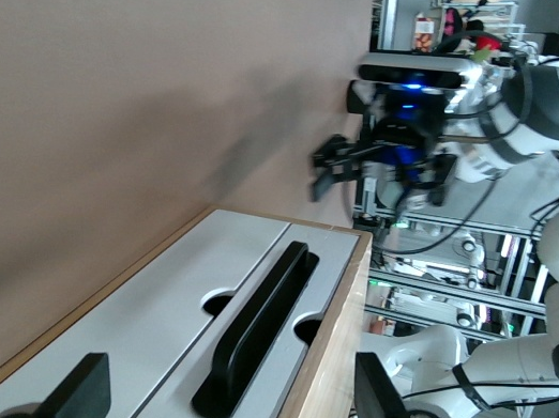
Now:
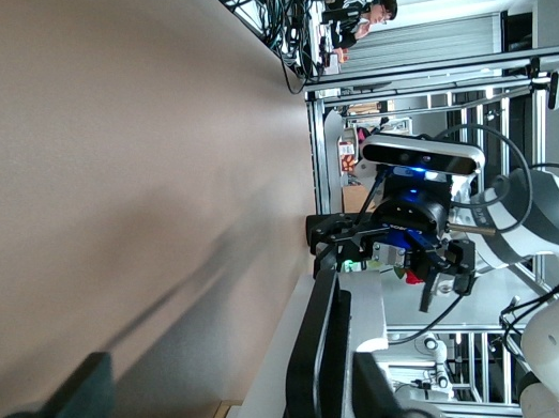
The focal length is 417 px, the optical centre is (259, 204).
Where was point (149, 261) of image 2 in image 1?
[132, 38]
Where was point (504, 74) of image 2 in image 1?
out of view
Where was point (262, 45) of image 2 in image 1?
out of view
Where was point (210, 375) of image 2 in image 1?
[197, 175]
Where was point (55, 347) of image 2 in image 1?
[21, 72]
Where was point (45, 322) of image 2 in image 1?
[11, 45]
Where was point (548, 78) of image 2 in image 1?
out of view
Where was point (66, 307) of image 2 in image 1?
[34, 41]
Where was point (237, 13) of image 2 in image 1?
out of view
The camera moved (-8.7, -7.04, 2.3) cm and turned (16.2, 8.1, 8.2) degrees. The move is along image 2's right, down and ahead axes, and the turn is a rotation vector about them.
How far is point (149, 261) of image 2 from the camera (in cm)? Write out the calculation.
In image 1: (132, 38)
Lens distortion: small
Without the rotation = (132, 38) rotated by (-16.2, -8.1, -8.2) degrees = (60, 181)
Disparity in x = 60 − 149 = -89 px
Pixels from centre = 60 − 259 = -199 px
Depth = (focal length × move right − pixels from centre × move ahead) ÷ disparity = (417 × (-8.7) − (-199) × 2.3) ÷ (-89) = (-3627.9 − (-457.7)) ÷ (-89) = -3170.2 ÷ (-89) = 35.6 cm
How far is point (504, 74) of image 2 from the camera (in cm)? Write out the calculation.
In image 1: out of view, so can't triangulate
Depth ≈ 148.7 cm
